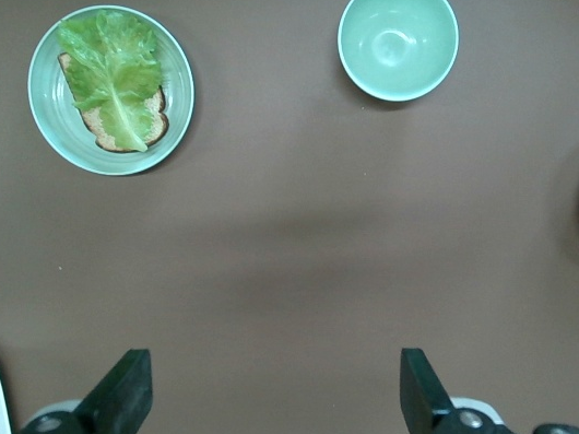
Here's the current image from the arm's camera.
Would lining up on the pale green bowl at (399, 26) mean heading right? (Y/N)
Y

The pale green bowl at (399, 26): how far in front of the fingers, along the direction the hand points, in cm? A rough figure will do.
36 cm

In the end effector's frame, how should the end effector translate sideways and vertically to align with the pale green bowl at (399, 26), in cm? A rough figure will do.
right: 12 cm and up: 23 cm

